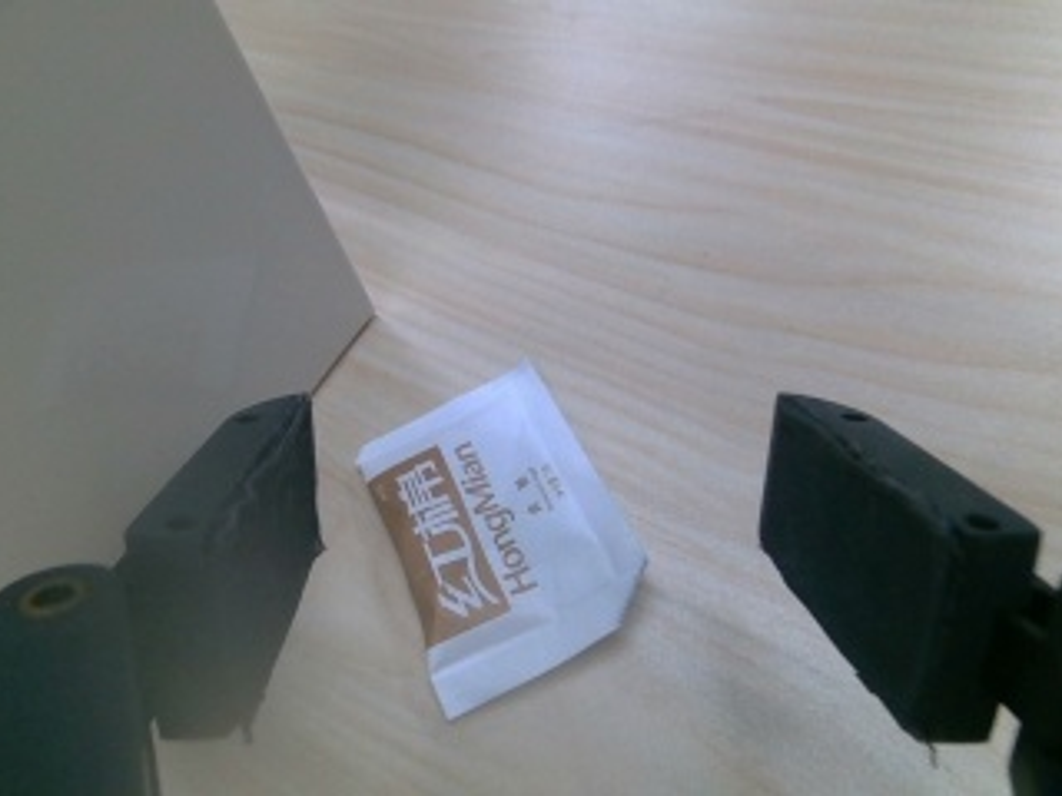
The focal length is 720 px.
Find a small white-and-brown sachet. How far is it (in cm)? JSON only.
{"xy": [499, 535], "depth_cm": 16.1}
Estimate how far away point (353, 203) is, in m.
0.23
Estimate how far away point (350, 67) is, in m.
0.27
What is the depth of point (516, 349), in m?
0.19
